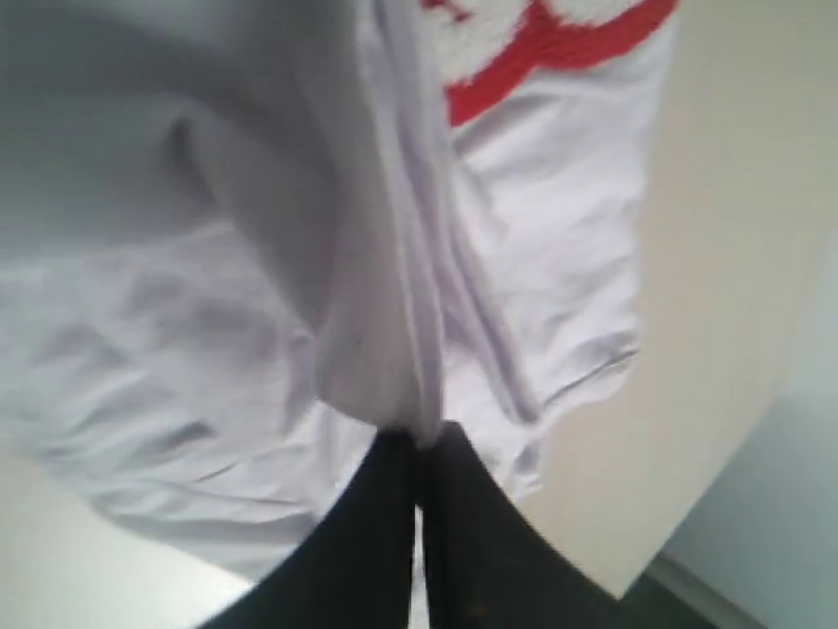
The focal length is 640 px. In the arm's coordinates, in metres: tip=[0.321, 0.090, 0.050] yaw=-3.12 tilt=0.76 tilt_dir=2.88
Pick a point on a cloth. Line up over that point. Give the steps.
Cloth: pixel (259, 254)
Going straight down, the gripper lands at: (241, 312)
Error right in the image: about 0.003 m
Error up in the image: about 0.018 m
Image right, in the arm's axes = (cos(yaw), sin(yaw)) = (cos(-3.12), sin(-3.12)) = (-1.000, -0.022)
Image up, in the arm's axes = (-sin(yaw), cos(yaw)) = (0.022, -1.000)
Move = error right * image right + error up * image up = 0.003 * (-1.000, -0.022) + 0.018 * (0.022, -1.000) = (-0.003, -0.018) m
New position = tip + move = (0.321, 0.090) + (-0.003, -0.018) = (0.318, 0.072) m
Length of the move = sqrt((-0.003)^2 + (-0.018)^2) = 0.018 m
Lined up to begin with (within 0.02 m)? 0.018 < 0.02, so yes
